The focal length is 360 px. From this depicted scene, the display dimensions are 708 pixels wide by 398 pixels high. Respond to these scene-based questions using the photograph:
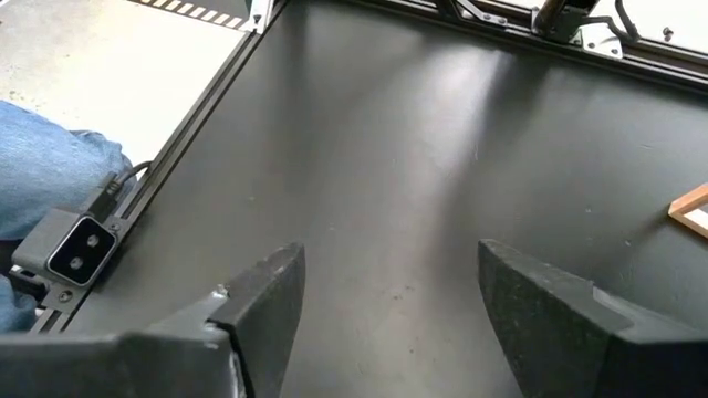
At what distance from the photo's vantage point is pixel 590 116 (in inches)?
16.63

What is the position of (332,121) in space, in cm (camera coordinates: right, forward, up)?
(-2.0, 38.3, 8.2)

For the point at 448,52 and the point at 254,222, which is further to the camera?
the point at 448,52

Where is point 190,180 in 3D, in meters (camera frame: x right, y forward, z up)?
(-0.149, 0.332, 0.016)

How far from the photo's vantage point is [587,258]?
32.8cm

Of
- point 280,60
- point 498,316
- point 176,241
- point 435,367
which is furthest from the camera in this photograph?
point 280,60

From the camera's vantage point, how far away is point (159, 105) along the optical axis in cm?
37.6

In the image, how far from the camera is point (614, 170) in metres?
0.38

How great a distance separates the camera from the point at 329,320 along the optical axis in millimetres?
280

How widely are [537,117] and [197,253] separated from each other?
0.39m

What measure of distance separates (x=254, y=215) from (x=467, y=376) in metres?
0.22

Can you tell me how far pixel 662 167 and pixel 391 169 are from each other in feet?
1.00

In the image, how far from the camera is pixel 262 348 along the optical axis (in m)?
0.07

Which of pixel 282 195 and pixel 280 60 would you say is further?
pixel 280 60

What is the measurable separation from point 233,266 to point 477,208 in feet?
0.75

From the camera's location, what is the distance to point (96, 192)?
0.896 ft

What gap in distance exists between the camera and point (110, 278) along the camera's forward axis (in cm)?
28.1
